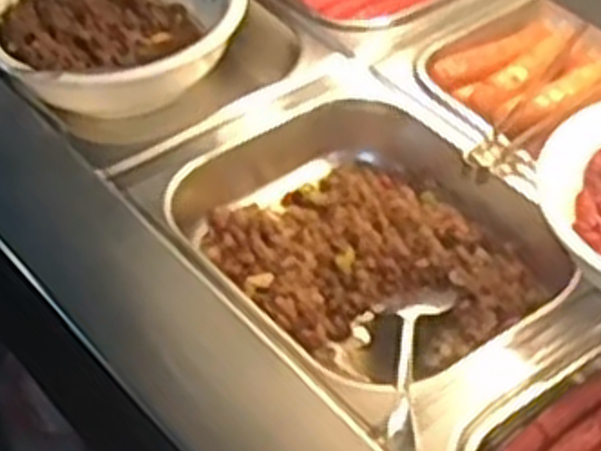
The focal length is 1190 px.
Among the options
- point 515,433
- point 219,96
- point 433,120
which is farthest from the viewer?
point 219,96

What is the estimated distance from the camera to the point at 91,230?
0.936 metres

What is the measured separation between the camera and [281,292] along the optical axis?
37.16 inches

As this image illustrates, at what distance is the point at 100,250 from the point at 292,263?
0.159 meters

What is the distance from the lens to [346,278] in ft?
3.201

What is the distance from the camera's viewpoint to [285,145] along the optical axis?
1.110m

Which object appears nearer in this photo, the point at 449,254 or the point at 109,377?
the point at 109,377

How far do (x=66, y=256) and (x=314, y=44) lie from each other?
0.362m

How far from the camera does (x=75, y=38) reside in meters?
1.195

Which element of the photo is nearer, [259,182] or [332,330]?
[332,330]

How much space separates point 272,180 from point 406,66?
0.527 feet

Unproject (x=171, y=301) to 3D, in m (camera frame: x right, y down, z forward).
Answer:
(-0.094, 0.056, 0.867)

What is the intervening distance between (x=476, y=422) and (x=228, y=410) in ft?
0.561

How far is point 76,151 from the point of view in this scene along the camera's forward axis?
1028mm

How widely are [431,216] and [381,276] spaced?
2.88 inches

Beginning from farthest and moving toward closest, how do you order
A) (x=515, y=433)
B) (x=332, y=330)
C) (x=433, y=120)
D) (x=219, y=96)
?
(x=219, y=96)
(x=433, y=120)
(x=332, y=330)
(x=515, y=433)

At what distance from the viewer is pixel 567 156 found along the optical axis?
92.5cm

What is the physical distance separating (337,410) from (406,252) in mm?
223

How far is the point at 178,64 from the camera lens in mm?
1158

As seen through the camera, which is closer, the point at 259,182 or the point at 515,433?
the point at 515,433

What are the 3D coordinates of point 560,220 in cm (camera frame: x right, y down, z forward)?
(18.3, -0.3, 84.6)

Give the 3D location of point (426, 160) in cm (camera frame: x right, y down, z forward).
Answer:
(11.2, -5.8, 107.8)

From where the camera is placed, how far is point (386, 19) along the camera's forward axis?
3.777ft
